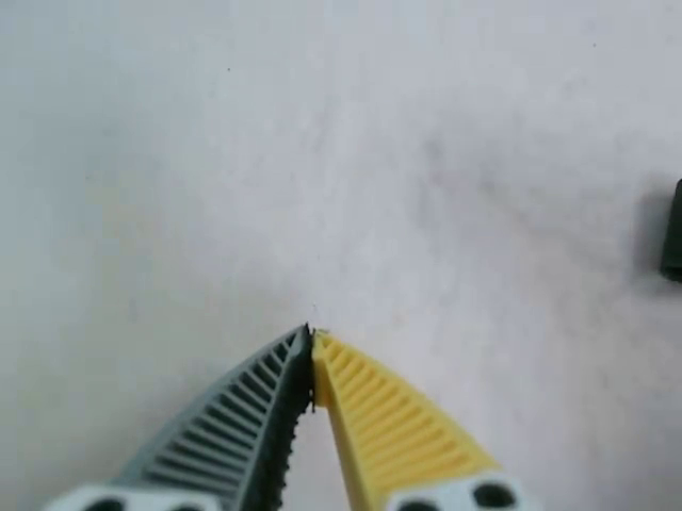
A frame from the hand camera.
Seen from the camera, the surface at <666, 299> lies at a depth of 15 cm.
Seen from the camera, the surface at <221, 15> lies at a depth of 20 cm.
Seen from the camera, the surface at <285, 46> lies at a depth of 19 cm.
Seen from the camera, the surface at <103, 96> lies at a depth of 19 cm.
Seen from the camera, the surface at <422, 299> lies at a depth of 16 cm.
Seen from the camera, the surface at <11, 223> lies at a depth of 18 cm.
